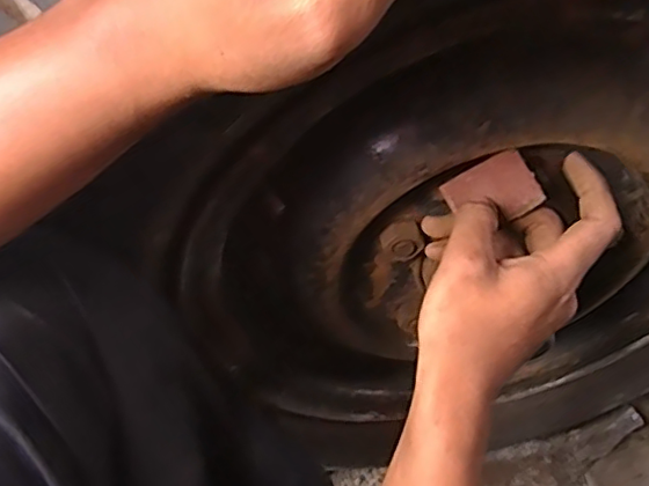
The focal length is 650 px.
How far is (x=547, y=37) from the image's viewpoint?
0.341 m

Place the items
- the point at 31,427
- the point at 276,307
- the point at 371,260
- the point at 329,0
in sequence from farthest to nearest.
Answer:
the point at 276,307
the point at 371,260
the point at 31,427
the point at 329,0

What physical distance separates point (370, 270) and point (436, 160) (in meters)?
0.125

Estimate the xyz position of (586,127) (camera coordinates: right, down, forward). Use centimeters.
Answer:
(15.6, -6.9, 37.6)

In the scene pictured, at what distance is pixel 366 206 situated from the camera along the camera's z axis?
40.2 centimetres

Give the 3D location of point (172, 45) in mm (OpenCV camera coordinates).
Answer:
(-46, -60, 207)

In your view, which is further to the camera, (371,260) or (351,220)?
(371,260)

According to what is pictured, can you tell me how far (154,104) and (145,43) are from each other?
0.070ft

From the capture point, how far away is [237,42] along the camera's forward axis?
0.193m

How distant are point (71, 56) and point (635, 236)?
0.418m

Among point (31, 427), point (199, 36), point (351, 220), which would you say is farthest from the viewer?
point (351, 220)

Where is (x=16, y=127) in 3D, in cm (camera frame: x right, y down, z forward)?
(-9.8, -3.7, 22.4)

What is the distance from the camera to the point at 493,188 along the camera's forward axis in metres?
0.379

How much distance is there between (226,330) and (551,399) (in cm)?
35.7

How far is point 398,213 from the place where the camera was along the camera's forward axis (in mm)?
438

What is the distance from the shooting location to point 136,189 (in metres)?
0.337

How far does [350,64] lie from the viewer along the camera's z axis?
311mm

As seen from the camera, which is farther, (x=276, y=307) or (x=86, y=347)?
(x=276, y=307)

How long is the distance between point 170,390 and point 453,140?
0.210m

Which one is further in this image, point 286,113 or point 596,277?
point 596,277

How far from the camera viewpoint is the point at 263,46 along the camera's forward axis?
19.0 centimetres

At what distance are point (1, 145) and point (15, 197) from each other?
2.2 cm

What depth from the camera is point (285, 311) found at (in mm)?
531
